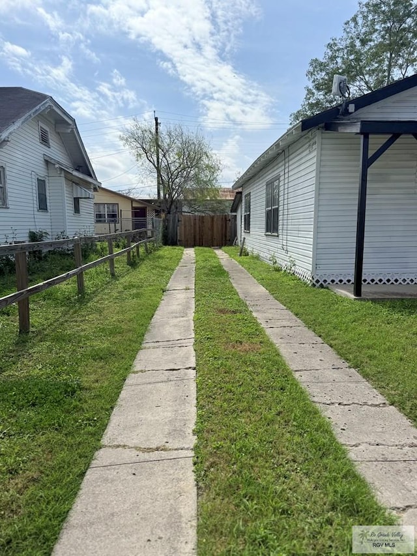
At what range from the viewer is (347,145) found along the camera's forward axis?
6445 millimetres

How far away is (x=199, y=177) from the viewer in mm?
22719

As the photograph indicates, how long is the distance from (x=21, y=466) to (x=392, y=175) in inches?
284

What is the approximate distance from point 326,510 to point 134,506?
90 centimetres

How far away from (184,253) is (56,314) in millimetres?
10207

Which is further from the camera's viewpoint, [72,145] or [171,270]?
[72,145]

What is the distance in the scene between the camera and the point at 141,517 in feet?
5.16

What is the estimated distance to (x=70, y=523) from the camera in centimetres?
154

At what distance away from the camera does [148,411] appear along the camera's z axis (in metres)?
2.50

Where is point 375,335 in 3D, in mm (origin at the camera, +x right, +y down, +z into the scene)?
(1950, 669, 4012)

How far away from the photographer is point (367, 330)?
4.18 metres

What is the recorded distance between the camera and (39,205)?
38.3 feet

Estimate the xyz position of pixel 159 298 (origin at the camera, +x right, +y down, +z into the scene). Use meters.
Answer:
(-0.87, 0.36, 6.19)

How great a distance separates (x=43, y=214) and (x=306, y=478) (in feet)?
40.6

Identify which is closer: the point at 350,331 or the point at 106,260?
the point at 350,331

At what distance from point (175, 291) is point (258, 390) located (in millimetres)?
4314

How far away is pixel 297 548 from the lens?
138 cm

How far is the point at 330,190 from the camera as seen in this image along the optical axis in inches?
259

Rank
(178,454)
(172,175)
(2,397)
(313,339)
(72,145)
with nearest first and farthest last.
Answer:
1. (178,454)
2. (2,397)
3. (313,339)
4. (72,145)
5. (172,175)

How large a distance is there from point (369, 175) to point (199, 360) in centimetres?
535

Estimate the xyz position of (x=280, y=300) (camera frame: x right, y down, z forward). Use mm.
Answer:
(1252, 396, 5977)

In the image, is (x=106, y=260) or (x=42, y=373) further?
(x=106, y=260)

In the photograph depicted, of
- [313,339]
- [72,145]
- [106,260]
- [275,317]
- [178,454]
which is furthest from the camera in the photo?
[72,145]
